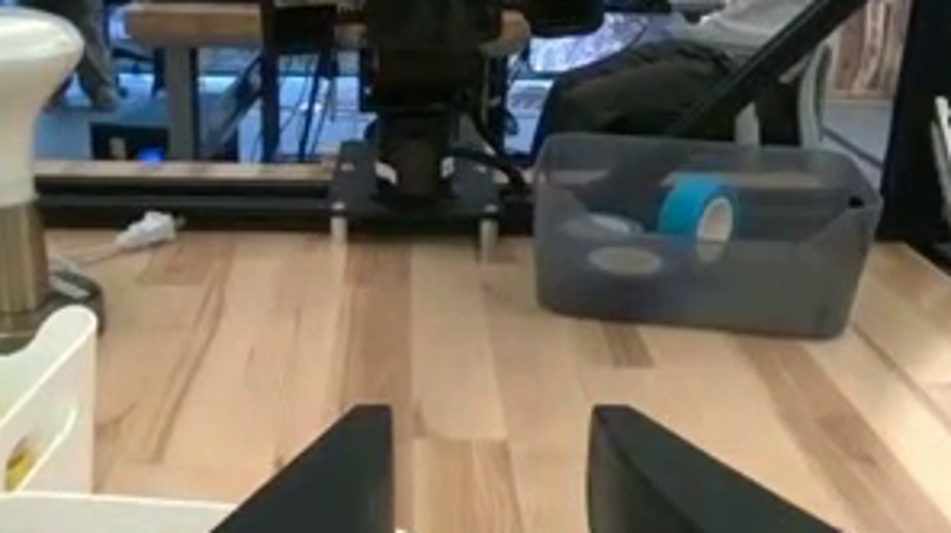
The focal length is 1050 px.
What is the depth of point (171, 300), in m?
0.637
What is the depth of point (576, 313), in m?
0.622
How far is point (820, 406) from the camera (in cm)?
52.1
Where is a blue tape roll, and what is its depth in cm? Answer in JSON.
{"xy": [698, 213], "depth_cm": 63.6}
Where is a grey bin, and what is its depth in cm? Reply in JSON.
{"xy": [769, 284], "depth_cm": 59.1}
